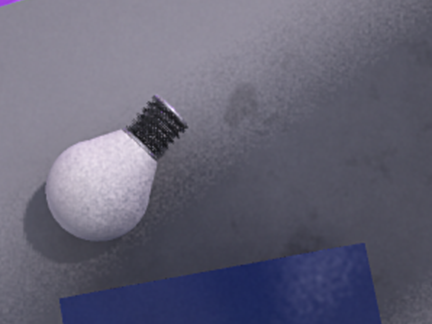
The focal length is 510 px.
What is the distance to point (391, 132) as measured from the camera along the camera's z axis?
137 mm

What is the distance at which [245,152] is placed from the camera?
0.14 metres

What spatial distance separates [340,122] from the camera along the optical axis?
0.14 metres

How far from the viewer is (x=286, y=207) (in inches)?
5.31

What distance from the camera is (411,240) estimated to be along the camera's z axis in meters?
0.13
